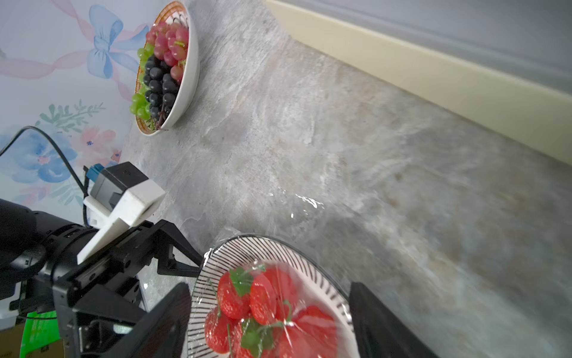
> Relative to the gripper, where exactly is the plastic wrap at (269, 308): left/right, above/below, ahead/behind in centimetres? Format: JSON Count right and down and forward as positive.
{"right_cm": -0.4, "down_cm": 6.2, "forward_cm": 3.3}
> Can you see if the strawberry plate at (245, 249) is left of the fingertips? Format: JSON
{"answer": true}
